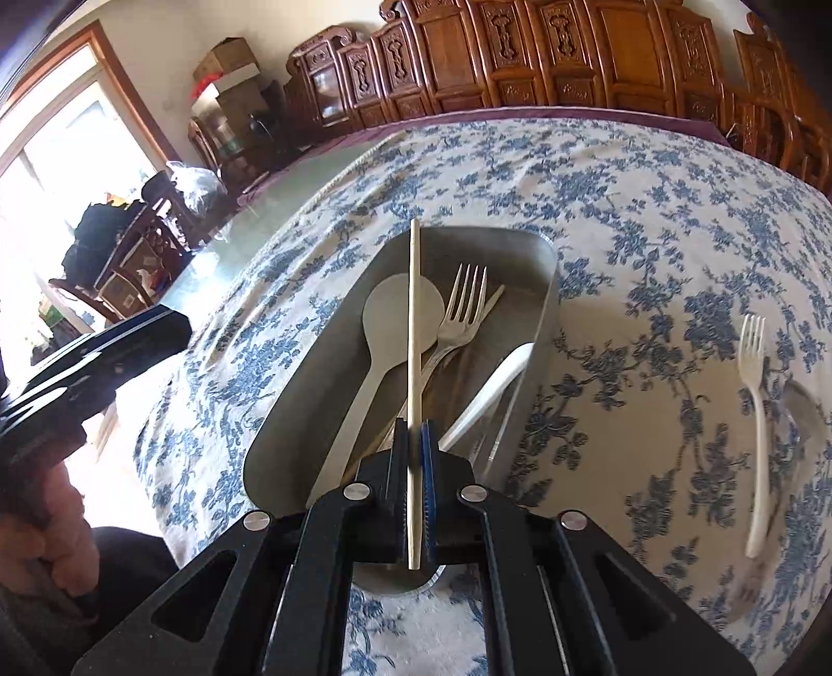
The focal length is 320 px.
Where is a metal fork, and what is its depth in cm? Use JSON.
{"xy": [457, 329], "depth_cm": 20.6}
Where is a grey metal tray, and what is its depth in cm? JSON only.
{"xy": [290, 446], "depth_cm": 17.8}
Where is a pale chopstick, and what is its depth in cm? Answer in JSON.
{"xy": [414, 358], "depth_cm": 14.7}
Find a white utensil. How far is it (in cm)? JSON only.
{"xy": [385, 308], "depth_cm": 21.9}
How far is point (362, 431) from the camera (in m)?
0.19
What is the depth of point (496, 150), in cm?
39.5
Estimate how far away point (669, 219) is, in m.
0.21
